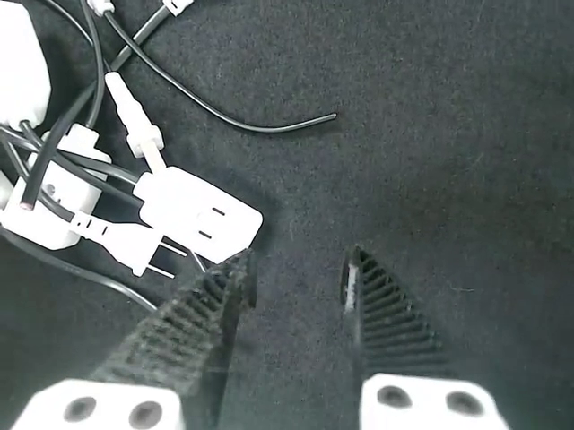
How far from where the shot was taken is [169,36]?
19.5cm

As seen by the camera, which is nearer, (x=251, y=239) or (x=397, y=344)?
(x=397, y=344)

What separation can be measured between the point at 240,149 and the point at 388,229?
0.08 metres

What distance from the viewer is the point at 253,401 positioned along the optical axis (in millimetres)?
203

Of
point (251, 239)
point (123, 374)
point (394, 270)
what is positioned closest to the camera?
point (123, 374)

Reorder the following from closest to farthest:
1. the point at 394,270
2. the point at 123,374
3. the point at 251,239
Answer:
the point at 123,374, the point at 251,239, the point at 394,270

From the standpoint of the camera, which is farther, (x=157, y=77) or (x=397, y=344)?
(x=157, y=77)

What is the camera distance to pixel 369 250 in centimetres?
20.1

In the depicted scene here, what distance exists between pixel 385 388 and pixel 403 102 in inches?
6.04

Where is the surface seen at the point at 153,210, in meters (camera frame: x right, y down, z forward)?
(-0.057, 0.000, 0.180)

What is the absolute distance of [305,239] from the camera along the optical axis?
200mm

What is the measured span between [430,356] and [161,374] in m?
0.06

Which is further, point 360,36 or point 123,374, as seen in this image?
point 360,36

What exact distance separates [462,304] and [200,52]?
0.581ft

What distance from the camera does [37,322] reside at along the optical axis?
0.20 metres

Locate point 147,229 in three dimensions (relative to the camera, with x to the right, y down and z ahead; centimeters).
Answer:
(-6.2, 1.0, 18.9)

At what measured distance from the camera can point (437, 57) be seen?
0.20 metres

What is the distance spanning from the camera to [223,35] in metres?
0.20

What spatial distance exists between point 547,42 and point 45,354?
28.9 cm

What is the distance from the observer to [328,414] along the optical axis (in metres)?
0.20

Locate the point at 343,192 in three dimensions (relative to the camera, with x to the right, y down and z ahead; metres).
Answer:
(0.030, -0.008, 0.200)

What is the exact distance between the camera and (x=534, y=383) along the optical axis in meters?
0.20

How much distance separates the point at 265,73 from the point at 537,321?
0.18 meters
